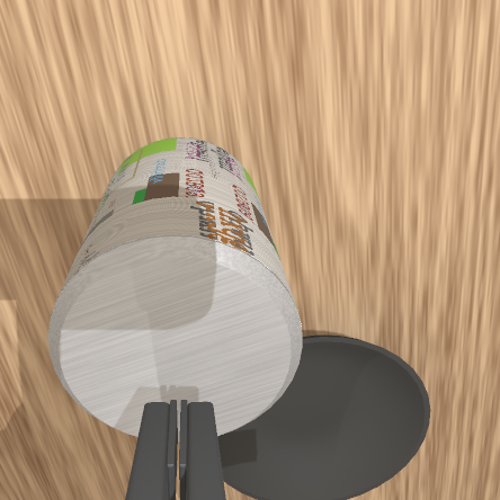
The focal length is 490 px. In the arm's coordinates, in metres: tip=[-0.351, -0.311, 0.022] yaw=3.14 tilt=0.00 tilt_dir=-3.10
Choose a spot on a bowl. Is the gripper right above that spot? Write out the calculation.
Bowl: pixel (331, 427)
Going straight down, the gripper lands at: (180, 377)
Offset right in the image ~ 0.087 m
Offset up in the image ~ -0.136 m
Image right, in the arm's axes = (cos(yaw), sin(yaw)) = (cos(3.14), sin(3.14)) = (-1.000, 0.002)
Image up, in the arm's axes = (-sin(yaw), cos(yaw)) = (-0.002, -1.000)
Move = offset right * image right + offset up * image up = 0.087 * (-1.000, 0.002) + (-0.136) * (-0.002, -1.000) = (-0.087, 0.136) m
Target = tip + move = (-0.351, -0.311) + (-0.087, 0.136) = (-0.438, -0.175) m
Distance to move = sqrt((-0.087)**2 + 0.136**2) = 0.161 m
Lined up (within 0.02 m)? 0.161 >= 0.02, so no
